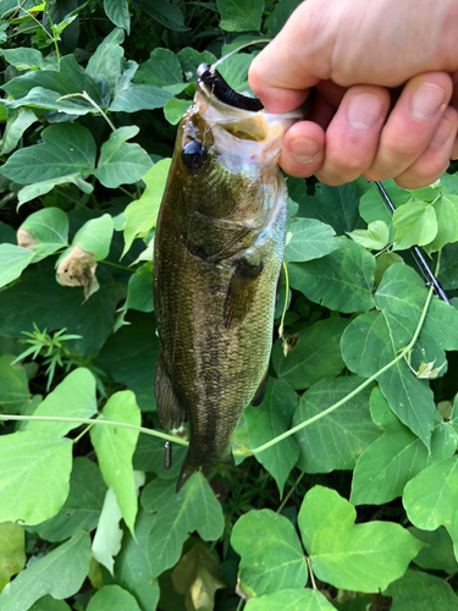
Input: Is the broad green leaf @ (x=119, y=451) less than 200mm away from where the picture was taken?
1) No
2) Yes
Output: 1) No
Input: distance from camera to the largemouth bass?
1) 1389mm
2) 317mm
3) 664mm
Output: 2) 317mm
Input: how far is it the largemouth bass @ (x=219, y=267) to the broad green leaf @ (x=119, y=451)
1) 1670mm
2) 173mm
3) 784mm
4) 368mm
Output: 2) 173mm
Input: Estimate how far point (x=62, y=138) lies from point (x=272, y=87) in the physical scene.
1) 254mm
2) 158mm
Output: 1) 254mm
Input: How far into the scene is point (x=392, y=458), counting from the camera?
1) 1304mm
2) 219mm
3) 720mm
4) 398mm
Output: 4) 398mm
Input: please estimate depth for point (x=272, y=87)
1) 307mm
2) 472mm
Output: 1) 307mm
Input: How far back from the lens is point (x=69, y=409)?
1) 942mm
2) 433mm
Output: 2) 433mm
